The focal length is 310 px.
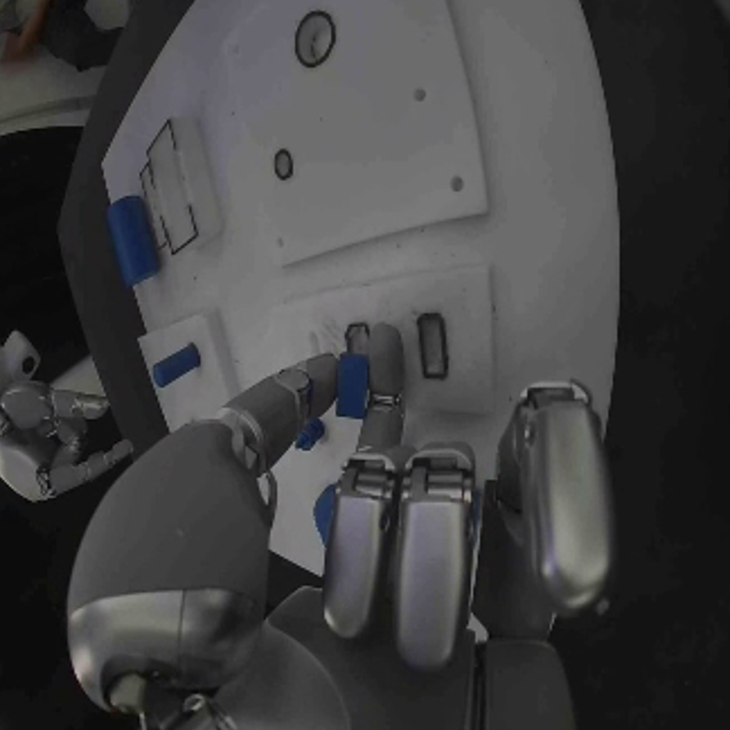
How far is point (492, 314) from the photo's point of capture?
12.2 centimetres

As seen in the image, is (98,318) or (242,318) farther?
(98,318)

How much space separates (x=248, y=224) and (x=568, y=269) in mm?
160

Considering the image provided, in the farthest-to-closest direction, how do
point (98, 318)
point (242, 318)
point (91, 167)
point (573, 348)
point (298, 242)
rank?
1. point (98, 318)
2. point (91, 167)
3. point (242, 318)
4. point (298, 242)
5. point (573, 348)

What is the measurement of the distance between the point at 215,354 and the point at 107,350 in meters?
0.376

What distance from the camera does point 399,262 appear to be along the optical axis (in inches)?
5.26

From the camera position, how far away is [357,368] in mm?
128

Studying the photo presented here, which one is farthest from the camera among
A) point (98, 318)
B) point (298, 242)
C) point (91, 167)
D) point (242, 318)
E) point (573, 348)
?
point (98, 318)

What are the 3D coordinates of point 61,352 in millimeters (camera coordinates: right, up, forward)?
(-1376, 100, 977)

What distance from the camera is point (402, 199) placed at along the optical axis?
4.56 inches

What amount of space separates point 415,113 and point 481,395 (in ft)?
0.297

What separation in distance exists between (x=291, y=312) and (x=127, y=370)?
37.1 centimetres

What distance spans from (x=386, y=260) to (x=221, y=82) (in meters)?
0.132

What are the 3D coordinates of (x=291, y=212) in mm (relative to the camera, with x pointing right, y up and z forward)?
(-34, 60, 141)

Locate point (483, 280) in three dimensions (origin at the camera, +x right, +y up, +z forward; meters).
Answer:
(0.044, 0.026, 0.111)

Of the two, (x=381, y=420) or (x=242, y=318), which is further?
(x=242, y=318)

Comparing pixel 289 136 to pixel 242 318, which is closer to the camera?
pixel 289 136

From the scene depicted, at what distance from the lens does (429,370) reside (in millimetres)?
133

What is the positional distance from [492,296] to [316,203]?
0.081 meters

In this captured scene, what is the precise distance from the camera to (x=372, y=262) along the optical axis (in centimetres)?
14.0

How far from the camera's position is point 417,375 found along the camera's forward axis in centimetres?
13.7

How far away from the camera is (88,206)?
0.290 metres

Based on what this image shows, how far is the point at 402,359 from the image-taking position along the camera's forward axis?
5.14 inches
